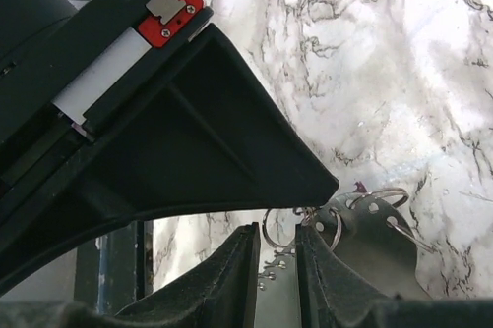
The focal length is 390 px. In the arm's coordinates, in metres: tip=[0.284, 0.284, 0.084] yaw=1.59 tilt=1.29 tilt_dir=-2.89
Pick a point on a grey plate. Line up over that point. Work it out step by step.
Grey plate: pixel (377, 241)
Going straight down, the gripper lands at: (366, 255)
Error right in the image ≈ 0.020 m
Error up in the image ≈ 0.001 m
Image right, in the arm's axes = (cos(yaw), sin(yaw)) = (cos(1.59), sin(1.59)) = (-0.019, 1.000)
Image up, in the arm's axes = (-sin(yaw), cos(yaw)) = (-1.000, -0.019)
Move = error right * image right + error up * image up = 0.020 * (-0.019, 1.000) + 0.001 * (-1.000, -0.019) = (-0.001, 0.020) m
New position = tip + move = (0.284, 0.284) + (-0.001, 0.020) = (0.283, 0.304) m
Distance to move = sqrt((-0.001)^2 + 0.020^2) = 0.02002 m
Lined up already (within 0.02 m)? 0.02002 >= 0.02, so no
